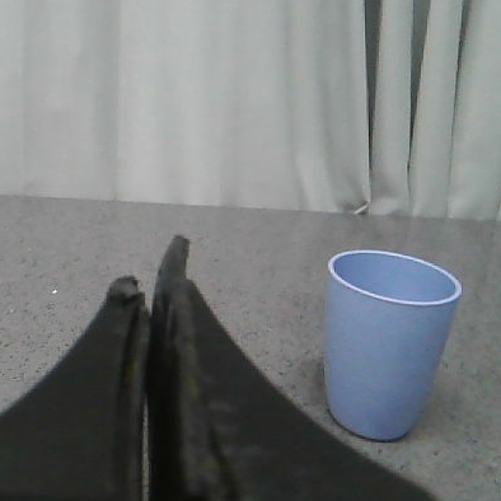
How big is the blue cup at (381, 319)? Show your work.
True span ≈ 12.1 cm
Edge pixels: (347, 429), (402, 254)
Span in pixels = √((402 - 347)² + (429 - 254)²) = 183 px
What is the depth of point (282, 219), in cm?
81.4
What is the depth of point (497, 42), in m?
0.791
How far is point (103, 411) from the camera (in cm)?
7.2
